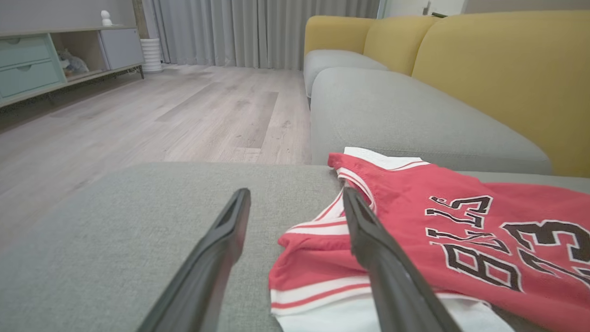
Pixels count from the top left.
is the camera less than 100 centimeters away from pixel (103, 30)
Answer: no
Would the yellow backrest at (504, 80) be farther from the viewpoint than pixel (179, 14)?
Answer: no
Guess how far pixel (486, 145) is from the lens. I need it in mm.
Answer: Roughly 540 millimeters from the viewpoint.
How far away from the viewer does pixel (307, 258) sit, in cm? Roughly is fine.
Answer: It's about 18 centimeters away.
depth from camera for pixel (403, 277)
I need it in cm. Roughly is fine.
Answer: It's about 6 centimeters away.
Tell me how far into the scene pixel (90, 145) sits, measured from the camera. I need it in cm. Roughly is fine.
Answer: 117 centimeters from the camera.
